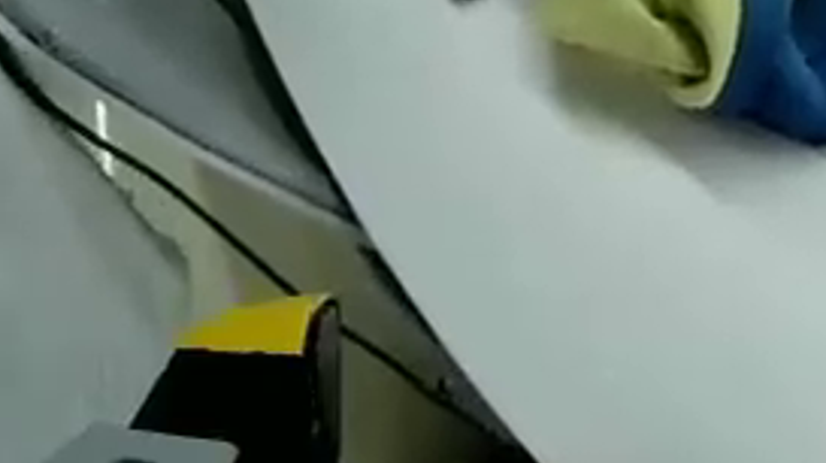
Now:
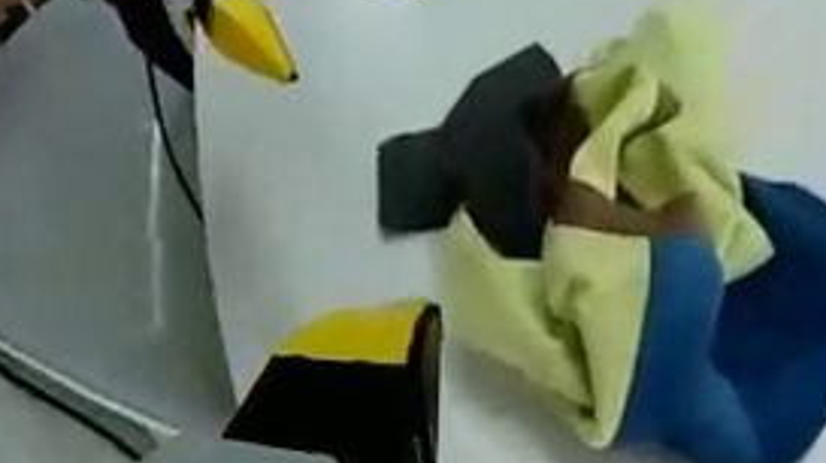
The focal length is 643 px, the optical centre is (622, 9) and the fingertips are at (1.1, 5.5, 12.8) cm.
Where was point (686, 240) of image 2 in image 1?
out of view
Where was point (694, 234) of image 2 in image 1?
out of view
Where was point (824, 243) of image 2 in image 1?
out of view
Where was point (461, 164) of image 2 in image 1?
out of view
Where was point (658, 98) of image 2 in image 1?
out of view
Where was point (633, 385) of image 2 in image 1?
[737, 51]
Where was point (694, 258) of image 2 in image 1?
out of view
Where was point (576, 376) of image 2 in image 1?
[683, 49]
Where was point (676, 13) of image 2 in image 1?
out of view
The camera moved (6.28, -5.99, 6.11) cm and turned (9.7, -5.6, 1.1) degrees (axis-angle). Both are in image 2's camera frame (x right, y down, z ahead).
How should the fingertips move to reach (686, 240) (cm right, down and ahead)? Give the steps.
Match in image 1: out of view, so can't triangulate
Depth ≈ 20.0 cm
Right of the camera ≈ 2.1 cm
Down from the camera ≈ 7.6 cm
Offset = (right, down, depth) - fingertips = (2.1, 7.6, 20.0) - (1.1, 5.5, 12.8) = (1.0, 2.1, 7.2) cm
Between the fingers? no
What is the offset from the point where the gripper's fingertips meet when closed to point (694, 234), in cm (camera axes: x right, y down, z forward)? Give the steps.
Match in image 1: out of view, so can't triangulate
Depth ≈ 20.5 cm
Right of the camera ≈ 2.4 cm
Down from the camera ≈ 7.5 cm
Offset = (right, down, depth) - fingertips = (2.4, 7.5, 20.5) - (1.1, 5.5, 12.8) = (1.3, 2.0, 7.7) cm
Between the fingers? no
